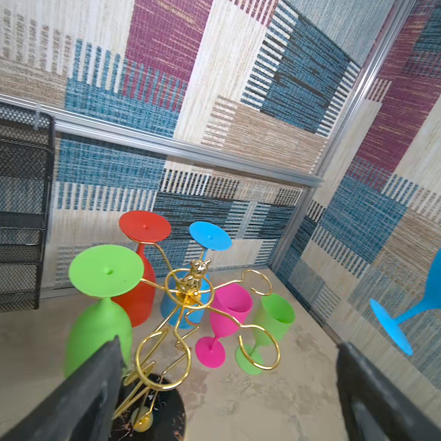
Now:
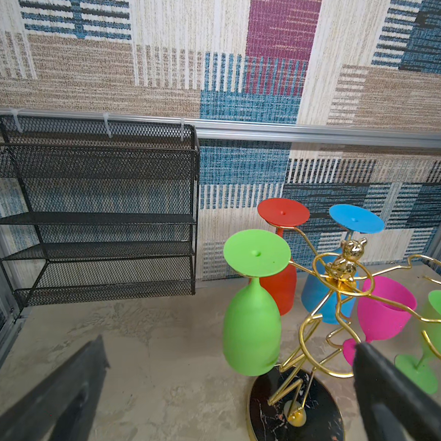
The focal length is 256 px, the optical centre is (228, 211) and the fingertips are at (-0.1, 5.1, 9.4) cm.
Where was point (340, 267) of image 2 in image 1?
[188, 283]
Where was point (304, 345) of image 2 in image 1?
[145, 360]
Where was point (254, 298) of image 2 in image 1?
[103, 315]
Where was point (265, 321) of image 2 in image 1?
[113, 338]
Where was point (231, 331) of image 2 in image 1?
[74, 352]
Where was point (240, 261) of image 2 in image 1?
[87, 281]
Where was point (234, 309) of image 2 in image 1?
[80, 329]
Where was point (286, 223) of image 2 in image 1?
[147, 239]
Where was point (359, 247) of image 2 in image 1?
[204, 266]
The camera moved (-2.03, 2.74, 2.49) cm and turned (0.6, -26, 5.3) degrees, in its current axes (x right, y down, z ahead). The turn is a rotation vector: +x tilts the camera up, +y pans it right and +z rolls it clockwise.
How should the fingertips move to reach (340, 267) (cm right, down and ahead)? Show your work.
In image 1: (188, 283)
Lens distortion: small
Corrected for the turn = (188, 283) rotated by (-0.6, 26, -5.3) degrees = (314, 287)
Disparity in x = 314 − 340 = -26 px
Pixels from centre = 314 − 228 = 86 px
Depth = (focal length × move right − pixels from centre × move ahead) / disparity = (256 × (-2.03) − 86 × 2.49) / (-26) = (-519.68 − 214.14) / (-26) = -733.82 / (-26) = 28.2 cm
Right of the camera ≈ 12.3 cm
Down from the camera ≈ 5.9 cm
From the fingertips = (right, down, depth) − fingertips = (12.3, 5.9, 28.2) − (-0.1, 5.1, 9.4) = (12.4, 0.8, 18.8) cm
Is that point where the fingertips would close? no
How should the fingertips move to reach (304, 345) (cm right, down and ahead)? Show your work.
In image 1: (145, 360)
Lens distortion: small
Corrected for the turn = (145, 360) rotated by (-0.6, 26, -5.3) degrees = (278, 361)
Disparity in x = 278 − 304 = -26 px
Pixels from centre = 278 − 228 = 50 px
Depth = (focal length × move right − pixels from centre × move ahead) / disparity = (256 × (-2.03) − 50 × 2.49) / (-26) = (-519.68 − 124.5) / (-26) = -644.18 / (-26) = 24.8 cm
Right of the camera ≈ 7.3 cm
Down from the camera ≈ 12.2 cm
From the fingertips = (right, down, depth) − fingertips = (7.3, 12.2, 24.8) − (-0.1, 5.1, 9.4) = (7.4, 7.1, 15.4) cm
Is that point where the fingertips would close? no
